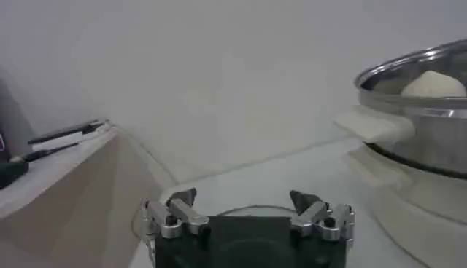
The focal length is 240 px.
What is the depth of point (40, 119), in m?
0.642
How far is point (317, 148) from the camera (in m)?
0.639
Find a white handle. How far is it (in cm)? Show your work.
Location: (376, 127)
Edge pixels: (337, 116), (411, 136)
Size in pixels = sqrt((411 - 337)**2 + (136 - 116)**2) = 77 px
Real size ~ 8.1 cm
Depth = focal length * real size / size in pixels = 240 * 8.1 / 77 = 25.2 cm
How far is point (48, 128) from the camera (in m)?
0.652
